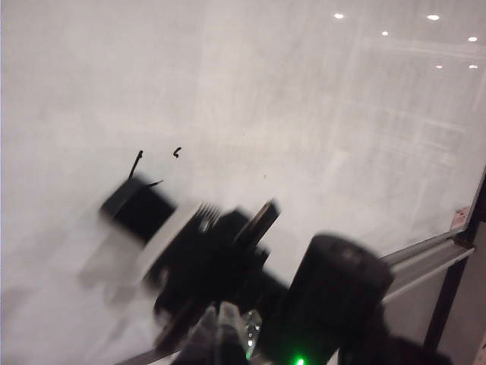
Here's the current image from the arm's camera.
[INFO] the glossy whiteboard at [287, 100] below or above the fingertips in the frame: Above
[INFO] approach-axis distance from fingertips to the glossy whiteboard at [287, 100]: 36 cm
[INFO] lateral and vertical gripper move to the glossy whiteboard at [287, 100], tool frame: Right 5 cm, down 4 cm
